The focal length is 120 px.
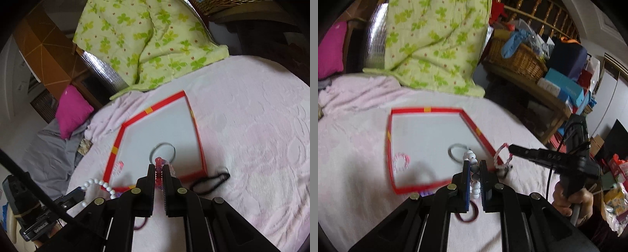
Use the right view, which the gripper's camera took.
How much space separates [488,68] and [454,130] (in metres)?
0.80

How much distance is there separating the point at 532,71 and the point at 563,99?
278 millimetres

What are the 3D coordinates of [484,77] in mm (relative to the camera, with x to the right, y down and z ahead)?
(117, -555, 1084)

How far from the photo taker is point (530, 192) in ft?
0.93

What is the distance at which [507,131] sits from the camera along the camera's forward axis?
51.8 centimetres

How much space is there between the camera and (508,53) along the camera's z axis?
1.921 ft

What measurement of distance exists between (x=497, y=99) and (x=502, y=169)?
3.433 ft

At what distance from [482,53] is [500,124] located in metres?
0.70

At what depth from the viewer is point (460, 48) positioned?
0.75 metres

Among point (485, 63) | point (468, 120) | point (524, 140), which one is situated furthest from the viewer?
point (485, 63)

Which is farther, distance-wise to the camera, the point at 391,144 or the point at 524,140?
the point at 524,140

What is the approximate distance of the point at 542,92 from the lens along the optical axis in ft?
1.77

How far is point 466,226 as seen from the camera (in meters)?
0.17

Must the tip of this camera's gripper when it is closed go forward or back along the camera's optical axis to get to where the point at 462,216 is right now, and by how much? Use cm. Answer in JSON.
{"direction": "forward", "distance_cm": 5.4}

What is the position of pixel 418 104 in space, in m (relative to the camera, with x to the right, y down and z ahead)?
(-0.224, -0.116, 0.443)

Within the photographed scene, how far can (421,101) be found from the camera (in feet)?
1.55

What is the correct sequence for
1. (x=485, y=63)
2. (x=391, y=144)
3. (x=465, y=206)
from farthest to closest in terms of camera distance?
(x=485, y=63)
(x=391, y=144)
(x=465, y=206)

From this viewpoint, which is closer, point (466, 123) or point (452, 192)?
point (452, 192)

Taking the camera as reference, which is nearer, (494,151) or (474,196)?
(474,196)

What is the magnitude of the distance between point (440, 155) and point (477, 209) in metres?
0.15

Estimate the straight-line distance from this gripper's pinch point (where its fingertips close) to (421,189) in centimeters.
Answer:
12.7

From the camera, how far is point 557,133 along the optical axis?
3.367 ft

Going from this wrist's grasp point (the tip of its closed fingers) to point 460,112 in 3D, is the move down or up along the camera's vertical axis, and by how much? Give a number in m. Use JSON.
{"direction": "up", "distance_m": 0.112}

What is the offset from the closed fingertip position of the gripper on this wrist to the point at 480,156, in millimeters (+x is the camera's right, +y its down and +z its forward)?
(22, 31, 194)

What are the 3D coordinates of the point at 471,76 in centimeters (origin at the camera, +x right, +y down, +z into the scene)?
(-1.6, -46.6, 89.6)

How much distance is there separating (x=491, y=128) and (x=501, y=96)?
842 millimetres

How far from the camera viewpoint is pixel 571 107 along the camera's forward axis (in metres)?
0.59
